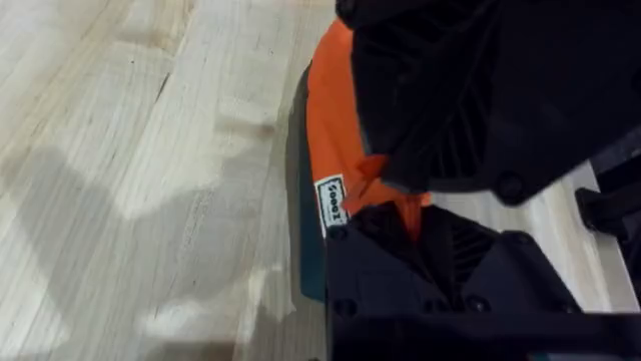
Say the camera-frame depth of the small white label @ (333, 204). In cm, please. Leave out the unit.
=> 18.3
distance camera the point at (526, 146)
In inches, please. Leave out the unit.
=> 4.4
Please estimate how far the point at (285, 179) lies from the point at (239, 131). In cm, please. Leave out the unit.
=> 5.2
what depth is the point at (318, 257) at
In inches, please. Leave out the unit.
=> 9.0
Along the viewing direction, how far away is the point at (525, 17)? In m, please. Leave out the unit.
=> 0.100
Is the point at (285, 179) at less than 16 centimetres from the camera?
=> no
